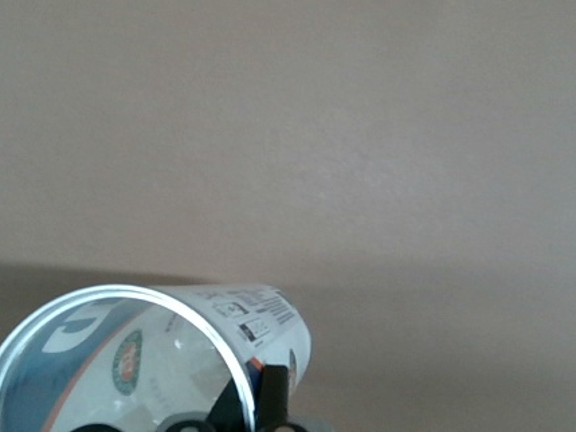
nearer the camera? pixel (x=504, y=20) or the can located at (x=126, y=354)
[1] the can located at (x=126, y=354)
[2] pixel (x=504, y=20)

[1] the can located at (x=126, y=354)

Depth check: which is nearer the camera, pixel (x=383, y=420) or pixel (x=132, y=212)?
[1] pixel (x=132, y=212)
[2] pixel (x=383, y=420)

[1] pixel (x=132, y=212)

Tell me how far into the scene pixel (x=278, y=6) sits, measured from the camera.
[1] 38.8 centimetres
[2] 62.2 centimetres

[1] 38.8 centimetres

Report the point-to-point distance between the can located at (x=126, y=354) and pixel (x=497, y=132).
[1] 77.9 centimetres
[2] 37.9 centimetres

[2] 37.9 centimetres

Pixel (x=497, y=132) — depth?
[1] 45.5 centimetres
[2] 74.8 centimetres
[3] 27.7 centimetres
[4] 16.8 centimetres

[1] 45.5 centimetres

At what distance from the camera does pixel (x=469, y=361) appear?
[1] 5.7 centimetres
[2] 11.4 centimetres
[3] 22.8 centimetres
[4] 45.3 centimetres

[4] 45.3 centimetres

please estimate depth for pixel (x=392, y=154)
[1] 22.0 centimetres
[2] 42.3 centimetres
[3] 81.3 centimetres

[2] 42.3 centimetres

